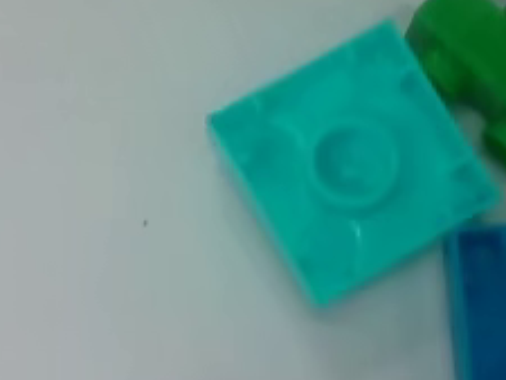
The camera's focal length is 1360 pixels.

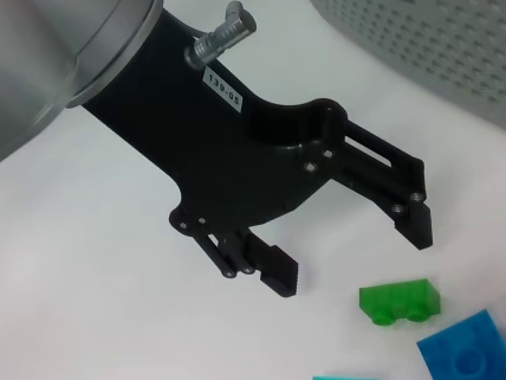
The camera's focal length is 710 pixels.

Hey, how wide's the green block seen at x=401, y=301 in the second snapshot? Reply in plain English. To grasp the green block seen at x=401, y=301 in the second snapshot, the gripper must open about 1.6 cm.
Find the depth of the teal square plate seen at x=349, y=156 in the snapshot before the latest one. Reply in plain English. The photo places the teal square plate seen at x=349, y=156 in the snapshot before the latest one at a depth of 19.6 cm.
